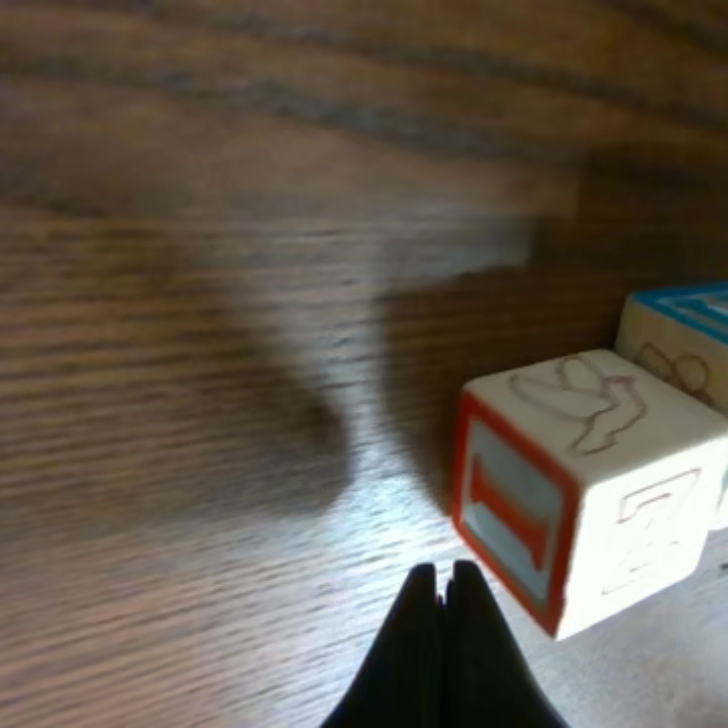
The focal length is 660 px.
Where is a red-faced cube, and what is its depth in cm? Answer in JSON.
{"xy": [595, 451], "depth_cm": 8.9}
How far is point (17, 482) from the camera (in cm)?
7.5
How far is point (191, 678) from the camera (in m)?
0.101
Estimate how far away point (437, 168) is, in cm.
8.7
